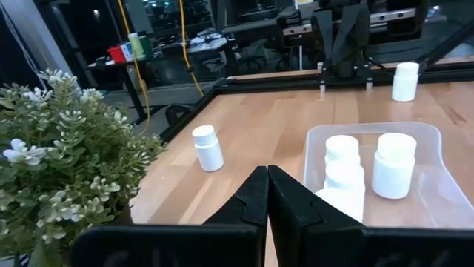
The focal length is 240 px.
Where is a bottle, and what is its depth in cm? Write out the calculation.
Pixel: (206, 144)
Opposite edges: (202, 126), (213, 170)
Size in the image = √((213 − 202)² + (170 − 126)²) = 45 px
Real size ≈ 7.7 cm
Distance from the camera = focal length × real size ÷ size in the image = 240 × 7.7 ÷ 45 = 41.1 cm
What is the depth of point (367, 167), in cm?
34.4
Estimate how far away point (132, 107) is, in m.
3.271
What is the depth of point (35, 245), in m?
0.156
